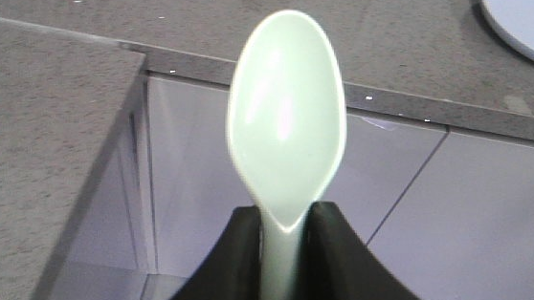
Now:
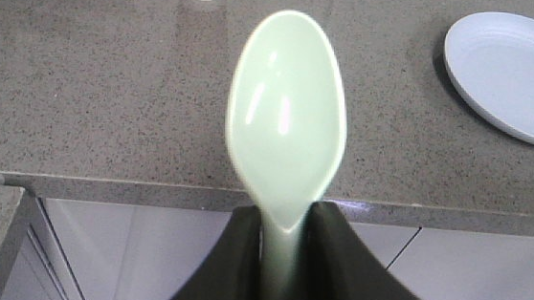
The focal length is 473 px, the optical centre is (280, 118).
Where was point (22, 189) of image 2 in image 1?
[143, 54]
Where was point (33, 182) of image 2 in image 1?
[149, 52]
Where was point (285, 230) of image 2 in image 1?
moved
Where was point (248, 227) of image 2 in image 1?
on the gripper
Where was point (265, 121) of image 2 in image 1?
moved
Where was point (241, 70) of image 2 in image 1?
moved
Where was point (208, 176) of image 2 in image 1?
hidden
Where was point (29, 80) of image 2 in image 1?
out of view
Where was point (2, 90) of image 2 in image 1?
out of view
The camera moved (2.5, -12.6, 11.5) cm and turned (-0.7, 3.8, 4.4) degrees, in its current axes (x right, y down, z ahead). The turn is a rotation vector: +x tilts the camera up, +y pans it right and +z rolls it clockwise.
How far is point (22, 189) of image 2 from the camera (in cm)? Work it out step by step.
In image 1: (143, 54)
Lens distortion: small
Without the rotation = (143, 54) rotated by (0.7, -3.8, -4.4) degrees = (103, 59)
Parallax in y = 59 - 189 = -130 px
Pixels from centre = 59 - 118 = -59 px
Depth = (focal length · move down - pixels from centre · move ahead) / parallax = (473 · (-12.6) - (-59) · 11.5) / (-130) = (-5959.8 - (-678.5)) / (-130) = -5281.3 / (-130) = 40.6 cm
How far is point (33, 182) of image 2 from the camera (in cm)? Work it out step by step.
In image 1: (149, 52)
Lens distortion: small
Without the rotation = (149, 52) rotated by (0.7, -3.8, -4.4) degrees = (109, 56)
Parallax in y = 56 - 182 = -126 px
Pixels from centre = 56 - 118 = -62 px
Depth = (focal length · move down - pixels from centre · move ahead) / parallax = (473 · (-12.6) - (-62) · 11.5) / (-126) = (-5959.8 - (-713)) / (-126) = -5246.8 / (-126) = 41.6 cm
